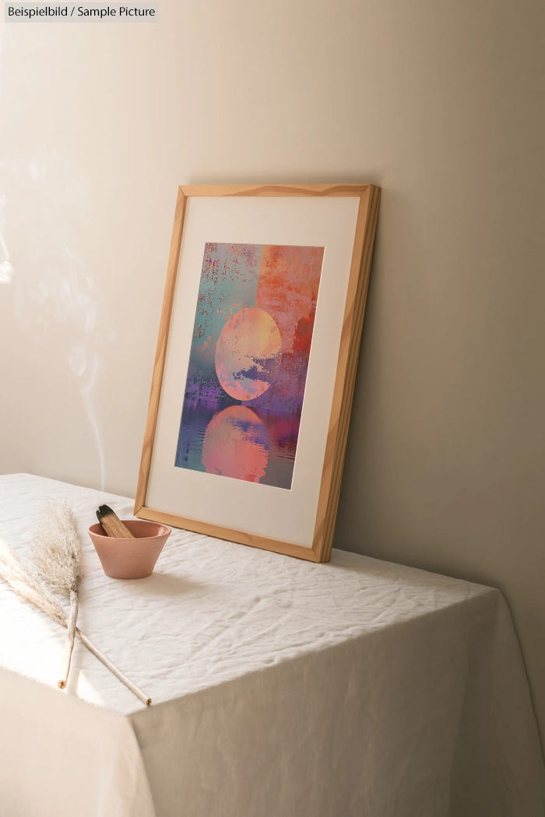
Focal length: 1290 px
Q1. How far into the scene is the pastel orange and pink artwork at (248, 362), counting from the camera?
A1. approx. 1.66 meters

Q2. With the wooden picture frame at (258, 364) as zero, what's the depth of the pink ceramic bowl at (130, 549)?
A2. approx. -0.23 meters

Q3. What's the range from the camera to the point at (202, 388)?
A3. approx. 1.70 meters

